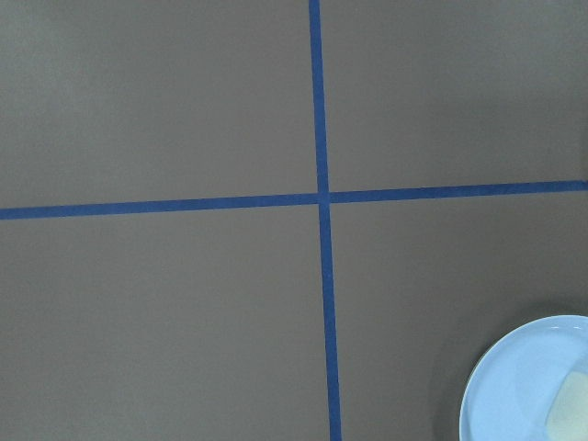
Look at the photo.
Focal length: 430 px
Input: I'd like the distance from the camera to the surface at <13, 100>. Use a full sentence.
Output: The distance from the camera to the surface at <13, 100> is 38.6 centimetres.
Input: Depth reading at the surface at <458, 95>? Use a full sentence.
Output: The estimated depth of the surface at <458, 95> from the camera is 38.7 centimetres.
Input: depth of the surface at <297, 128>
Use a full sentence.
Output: Relative to the camera, the surface at <297, 128> sits at a depth of 38.5 centimetres.
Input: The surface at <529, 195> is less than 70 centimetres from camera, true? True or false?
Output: true
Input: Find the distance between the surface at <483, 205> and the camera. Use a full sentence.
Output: The surface at <483, 205> appears at a camera distance of 38.1 centimetres.
